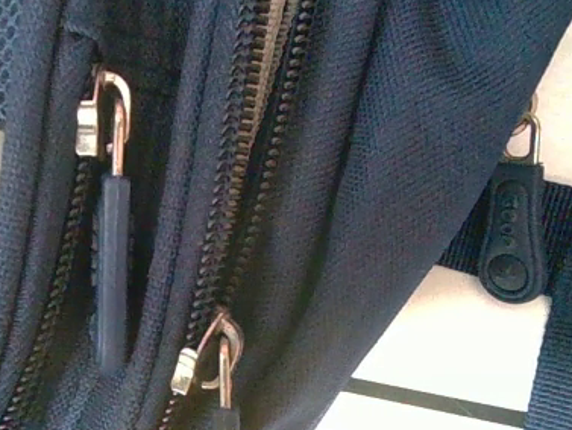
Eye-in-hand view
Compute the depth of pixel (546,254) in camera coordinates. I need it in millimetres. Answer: approximately 134 millimeters
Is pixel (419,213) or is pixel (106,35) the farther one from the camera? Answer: pixel (419,213)
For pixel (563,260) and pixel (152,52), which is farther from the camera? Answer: pixel (563,260)
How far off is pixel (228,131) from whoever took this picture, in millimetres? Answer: approximately 89 millimeters
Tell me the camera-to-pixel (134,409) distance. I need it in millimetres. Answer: approximately 95 millimeters
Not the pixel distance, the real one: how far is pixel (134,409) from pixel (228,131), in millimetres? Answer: approximately 48 millimeters
